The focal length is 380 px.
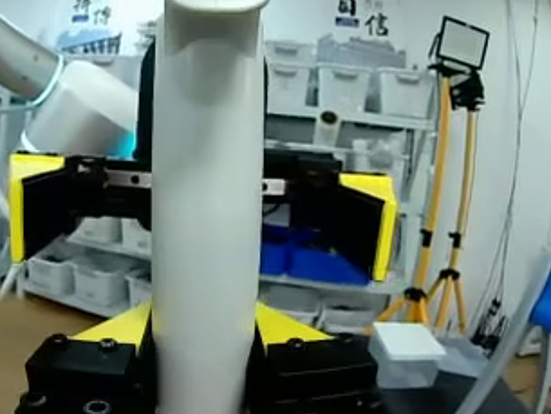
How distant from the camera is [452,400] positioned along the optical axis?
0.504m

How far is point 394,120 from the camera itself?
70.77 inches

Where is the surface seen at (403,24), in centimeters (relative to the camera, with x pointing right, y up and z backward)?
(91.0, 117.7, -225.5)

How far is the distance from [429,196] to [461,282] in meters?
0.897

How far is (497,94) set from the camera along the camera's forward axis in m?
2.250

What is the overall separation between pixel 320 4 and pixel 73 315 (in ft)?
8.446

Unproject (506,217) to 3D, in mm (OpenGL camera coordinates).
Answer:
(1627, -117, -2312)

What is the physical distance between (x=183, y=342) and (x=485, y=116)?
106.60 inches

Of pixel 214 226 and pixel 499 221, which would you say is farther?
pixel 499 221

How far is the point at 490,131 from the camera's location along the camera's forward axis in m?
2.277

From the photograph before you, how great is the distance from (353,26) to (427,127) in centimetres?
95.5

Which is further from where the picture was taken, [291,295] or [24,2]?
[24,2]

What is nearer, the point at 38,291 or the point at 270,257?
the point at 270,257

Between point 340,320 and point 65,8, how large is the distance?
3.003 metres

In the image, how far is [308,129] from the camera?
89.17 inches

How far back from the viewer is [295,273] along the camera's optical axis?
1859 millimetres

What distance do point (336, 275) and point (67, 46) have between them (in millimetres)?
2500

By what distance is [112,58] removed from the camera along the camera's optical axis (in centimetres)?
190.3

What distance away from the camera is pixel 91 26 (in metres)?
2.388

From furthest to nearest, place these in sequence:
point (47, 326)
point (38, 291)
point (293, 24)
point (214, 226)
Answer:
point (293, 24) → point (38, 291) → point (47, 326) → point (214, 226)

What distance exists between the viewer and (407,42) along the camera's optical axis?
2266 mm

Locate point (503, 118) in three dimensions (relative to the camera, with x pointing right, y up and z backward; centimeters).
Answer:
(161.2, 54.9, -226.3)

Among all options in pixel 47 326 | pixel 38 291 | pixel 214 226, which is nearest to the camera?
pixel 214 226
